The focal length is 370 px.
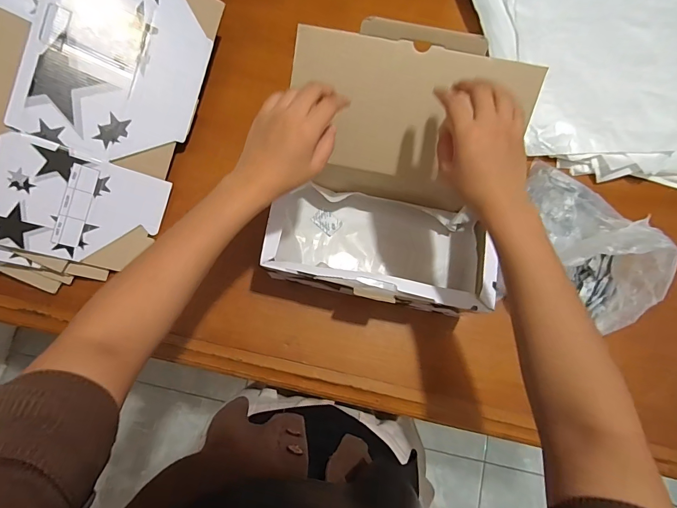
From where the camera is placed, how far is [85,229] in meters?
0.492

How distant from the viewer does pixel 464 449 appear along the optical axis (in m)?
1.156

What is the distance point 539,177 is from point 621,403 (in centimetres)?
34.6

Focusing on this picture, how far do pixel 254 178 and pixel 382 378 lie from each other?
0.325 m

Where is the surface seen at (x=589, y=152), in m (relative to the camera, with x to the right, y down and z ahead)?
(0.370, -0.150, 0.567)

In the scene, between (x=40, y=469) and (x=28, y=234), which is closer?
(x=40, y=469)

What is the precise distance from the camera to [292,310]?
525 mm

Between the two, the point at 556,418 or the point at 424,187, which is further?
the point at 424,187

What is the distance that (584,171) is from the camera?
0.581 meters

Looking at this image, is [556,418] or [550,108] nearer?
[556,418]

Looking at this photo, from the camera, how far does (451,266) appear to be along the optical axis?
0.548 metres

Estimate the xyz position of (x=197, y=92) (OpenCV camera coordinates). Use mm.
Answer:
(-211, -239, 543)

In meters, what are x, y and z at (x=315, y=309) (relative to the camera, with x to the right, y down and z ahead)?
(-0.035, 0.079, 0.529)

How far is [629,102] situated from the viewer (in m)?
0.584

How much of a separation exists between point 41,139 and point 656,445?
36.48 inches

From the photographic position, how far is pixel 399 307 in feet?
1.784

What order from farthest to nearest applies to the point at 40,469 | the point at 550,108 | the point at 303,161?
the point at 550,108
the point at 303,161
the point at 40,469

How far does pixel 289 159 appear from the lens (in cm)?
34.7

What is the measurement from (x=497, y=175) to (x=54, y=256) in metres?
0.549

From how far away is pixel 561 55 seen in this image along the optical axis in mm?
602

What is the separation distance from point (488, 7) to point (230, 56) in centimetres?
42.2

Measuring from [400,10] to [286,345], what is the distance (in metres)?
0.584

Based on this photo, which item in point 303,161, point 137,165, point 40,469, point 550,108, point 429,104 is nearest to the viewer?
point 40,469
